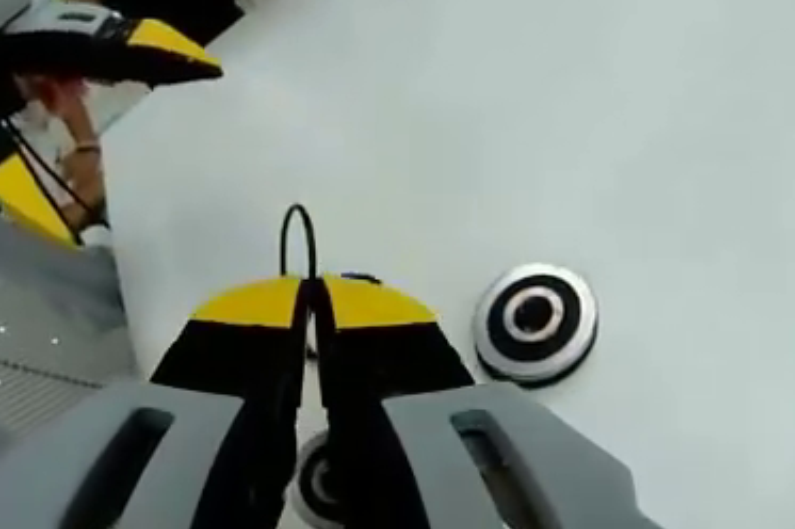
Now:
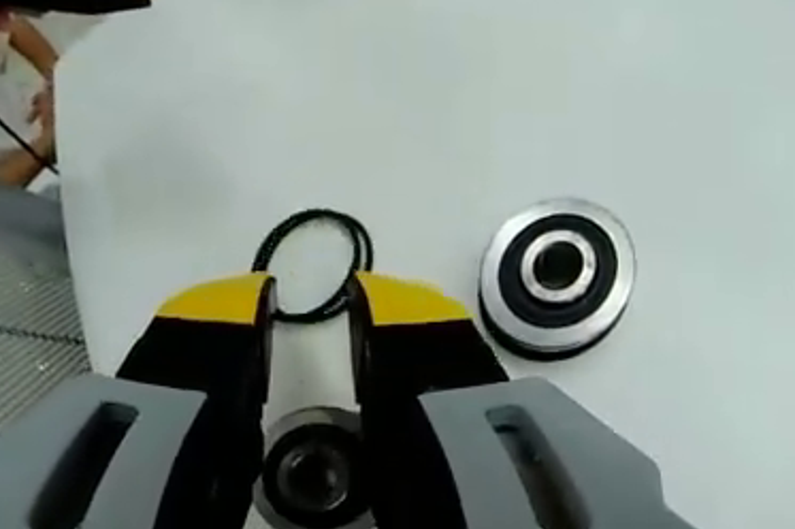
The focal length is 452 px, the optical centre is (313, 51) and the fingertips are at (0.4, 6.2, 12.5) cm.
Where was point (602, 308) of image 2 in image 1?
[569, 344]
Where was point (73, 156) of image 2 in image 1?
[125, 214]
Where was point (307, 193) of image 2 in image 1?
[341, 254]
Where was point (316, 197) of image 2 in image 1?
[346, 257]
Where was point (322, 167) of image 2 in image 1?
[352, 232]
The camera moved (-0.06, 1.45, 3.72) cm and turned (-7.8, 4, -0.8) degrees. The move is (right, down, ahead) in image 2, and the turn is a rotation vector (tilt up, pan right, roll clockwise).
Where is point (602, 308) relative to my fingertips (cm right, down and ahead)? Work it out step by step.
Same point in image 1: (569, 344)
Lens distortion: large, but it has little effect on this depth
Without the rotation = (569, 344) rotated by (7.8, -4, 0.8) degrees = (509, 258)
Parallax in x = 509 - 602 = -93 px
Pixels from centre = 509 - 313 = 196 px
Depth = (focal length * move right - pixels from centre * move ahead) / parallax = (452 * (-0.06) - 196 * 3.72) / (-93) = (-27.12 - 729.12) / (-93) = -756.24 / (-93) = 8.1 cm
Right of the camera: about 7.2 cm
Down from the camera: about 6.4 cm
From the fingertips = (right, down, depth) - fingertips = (7.2, 6.4, 8.1) - (0.4, 6.2, 12.5) = (6.8, 0.2, -4.4) cm
Between the fingers? no
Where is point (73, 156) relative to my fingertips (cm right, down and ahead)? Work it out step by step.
Same point in image 1: (125, 214)
Lens distortion: too large to triangulate
Depth: about 28.6 cm
Right of the camera: about -17.2 cm
Down from the camera: about 7.6 cm
From the fingertips = (right, down, depth) - fingertips = (-17.2, 7.6, 28.6) - (0.4, 6.2, 12.5) = (-17.6, 1.4, 16.1) cm
Between the fingers? no
